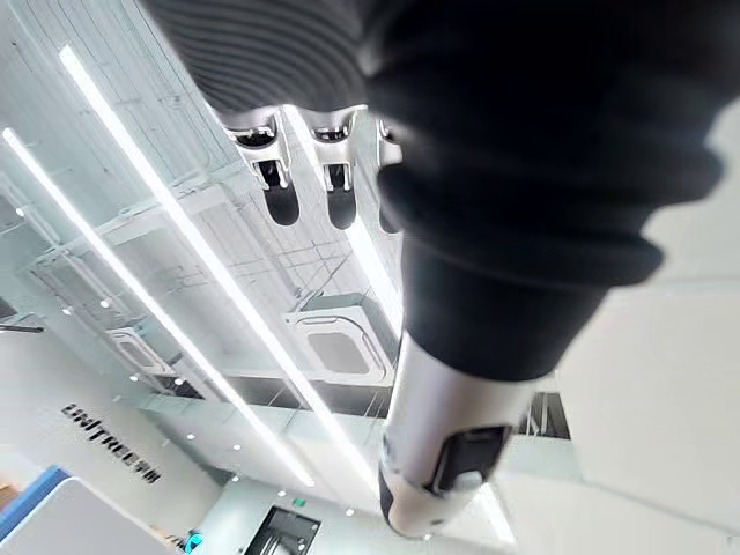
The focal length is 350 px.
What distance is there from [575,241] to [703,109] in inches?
0.77

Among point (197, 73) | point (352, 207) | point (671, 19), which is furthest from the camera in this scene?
point (352, 207)

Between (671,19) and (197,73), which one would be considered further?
(197,73)

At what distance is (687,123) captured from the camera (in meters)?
0.042

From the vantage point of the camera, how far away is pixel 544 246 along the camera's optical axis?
47 millimetres

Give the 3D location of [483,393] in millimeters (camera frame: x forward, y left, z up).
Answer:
(62, -18, -19)

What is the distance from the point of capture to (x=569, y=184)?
4.5 cm

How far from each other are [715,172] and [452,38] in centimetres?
3.7

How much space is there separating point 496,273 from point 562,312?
14 millimetres

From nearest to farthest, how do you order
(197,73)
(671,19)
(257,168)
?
(671,19), (197,73), (257,168)

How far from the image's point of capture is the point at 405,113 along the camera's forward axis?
0.156ft

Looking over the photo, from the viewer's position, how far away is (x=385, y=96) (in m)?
0.048

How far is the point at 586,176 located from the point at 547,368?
32mm

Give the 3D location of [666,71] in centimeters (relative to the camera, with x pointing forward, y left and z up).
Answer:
(3.8, -3.1, 2.4)

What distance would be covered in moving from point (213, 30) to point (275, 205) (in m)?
0.119

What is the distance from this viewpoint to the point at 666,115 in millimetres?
42

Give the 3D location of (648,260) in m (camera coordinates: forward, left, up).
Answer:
(0.048, -0.036, 0.004)

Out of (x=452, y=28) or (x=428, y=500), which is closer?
(x=452, y=28)

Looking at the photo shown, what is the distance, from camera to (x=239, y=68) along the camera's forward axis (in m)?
0.061

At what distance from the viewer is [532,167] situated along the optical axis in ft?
0.144

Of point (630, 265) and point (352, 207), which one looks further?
point (352, 207)

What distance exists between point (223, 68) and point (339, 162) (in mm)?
91

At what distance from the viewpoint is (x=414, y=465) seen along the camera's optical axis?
7.3 centimetres
